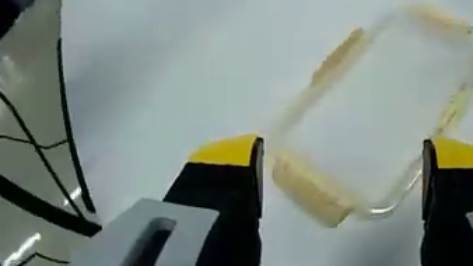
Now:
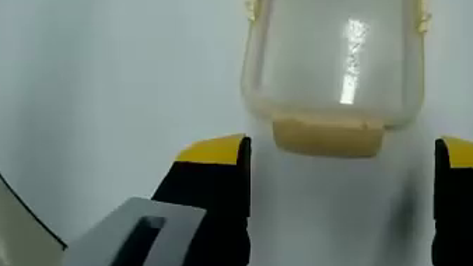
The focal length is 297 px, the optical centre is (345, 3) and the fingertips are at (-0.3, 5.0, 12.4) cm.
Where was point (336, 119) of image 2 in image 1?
[319, 181]
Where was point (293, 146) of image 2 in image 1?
[279, 181]
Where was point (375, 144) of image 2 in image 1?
[337, 218]
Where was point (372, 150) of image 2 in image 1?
[335, 222]
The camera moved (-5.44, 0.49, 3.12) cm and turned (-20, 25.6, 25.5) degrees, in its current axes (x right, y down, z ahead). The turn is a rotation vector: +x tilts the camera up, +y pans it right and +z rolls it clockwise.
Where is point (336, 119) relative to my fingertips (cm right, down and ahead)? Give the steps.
In image 1: (319, 181)
Lens distortion: too large to triangulate
Estimated depth ≈ 16.8 cm
Right of the camera ≈ -0.5 cm
Down from the camera ≈ 6.9 cm
From the fingertips = (right, down, depth) - fingertips = (-0.5, 6.9, 16.8) - (-0.3, 5.0, 12.4) = (-0.2, 1.9, 4.4) cm
Would the fingertips close on that exact spot? no
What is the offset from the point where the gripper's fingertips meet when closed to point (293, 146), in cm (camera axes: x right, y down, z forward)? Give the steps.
In image 1: (279, 181)
Lens distortion: too large to triangulate
Estimated depth ≈ 15.5 cm
Right of the camera ≈ -3.0 cm
Down from the camera ≈ 8.2 cm
From the fingertips = (right, down, depth) - fingertips = (-3.0, 8.2, 15.5) - (-0.3, 5.0, 12.4) = (-2.7, 3.2, 3.1) cm
Would the fingertips close on that exact spot? no
